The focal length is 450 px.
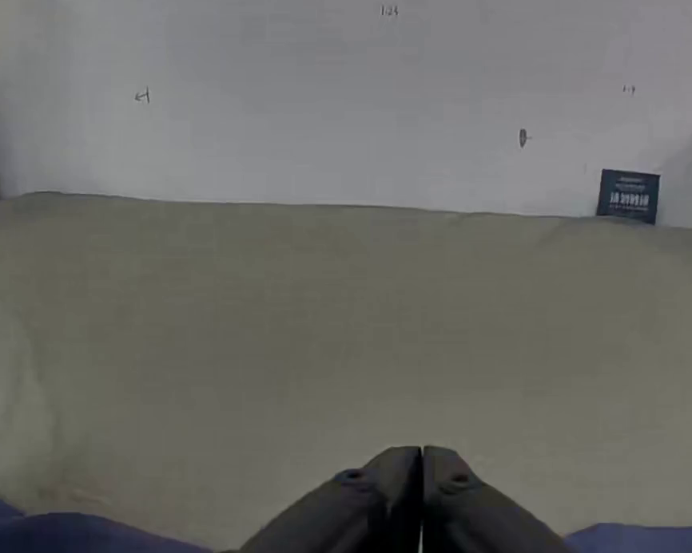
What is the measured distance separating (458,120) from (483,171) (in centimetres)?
13.7

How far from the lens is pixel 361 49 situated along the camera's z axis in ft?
3.129

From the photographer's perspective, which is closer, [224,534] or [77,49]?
[224,534]

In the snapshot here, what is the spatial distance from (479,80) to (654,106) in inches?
18.27

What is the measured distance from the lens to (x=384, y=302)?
1.816 feet

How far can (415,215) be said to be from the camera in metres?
0.970

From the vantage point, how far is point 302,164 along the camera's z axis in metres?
1.072

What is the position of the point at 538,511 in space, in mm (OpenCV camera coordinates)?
(123, 162, 261)

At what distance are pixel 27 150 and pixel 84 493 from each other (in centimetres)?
130.2

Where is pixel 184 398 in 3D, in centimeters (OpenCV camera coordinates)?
(-14.3, 10.7, 37.8)

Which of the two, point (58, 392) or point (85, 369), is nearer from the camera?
point (58, 392)

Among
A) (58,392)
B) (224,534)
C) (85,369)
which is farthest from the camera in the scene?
(85,369)

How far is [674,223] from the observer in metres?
0.992

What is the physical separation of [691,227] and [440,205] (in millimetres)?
714

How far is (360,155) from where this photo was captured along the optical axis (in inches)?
41.16

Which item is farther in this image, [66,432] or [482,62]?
[482,62]

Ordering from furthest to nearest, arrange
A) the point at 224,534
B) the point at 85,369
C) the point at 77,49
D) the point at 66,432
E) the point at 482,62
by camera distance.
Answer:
the point at 77,49, the point at 482,62, the point at 85,369, the point at 66,432, the point at 224,534

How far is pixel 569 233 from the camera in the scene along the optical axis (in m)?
0.842

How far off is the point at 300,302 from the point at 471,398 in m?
0.254

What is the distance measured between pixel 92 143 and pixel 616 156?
1.392m

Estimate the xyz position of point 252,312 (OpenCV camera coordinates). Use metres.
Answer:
(-0.110, 0.042, 0.530)

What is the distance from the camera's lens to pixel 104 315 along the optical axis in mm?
510

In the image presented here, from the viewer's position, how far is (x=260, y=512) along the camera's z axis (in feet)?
0.893
